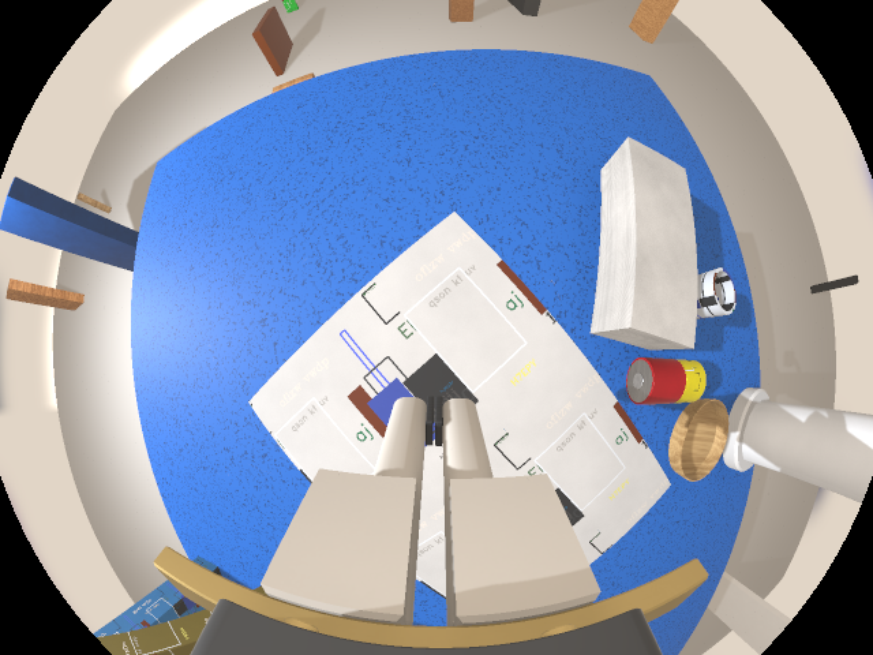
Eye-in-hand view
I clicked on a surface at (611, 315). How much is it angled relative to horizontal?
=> 90°
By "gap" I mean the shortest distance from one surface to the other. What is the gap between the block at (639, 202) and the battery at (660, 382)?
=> 0.6 cm
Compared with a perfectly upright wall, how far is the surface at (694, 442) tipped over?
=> 90°
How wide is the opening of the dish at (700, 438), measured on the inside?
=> 7.1 cm
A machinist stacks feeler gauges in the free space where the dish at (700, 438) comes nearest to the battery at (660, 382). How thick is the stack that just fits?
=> 1.4 cm
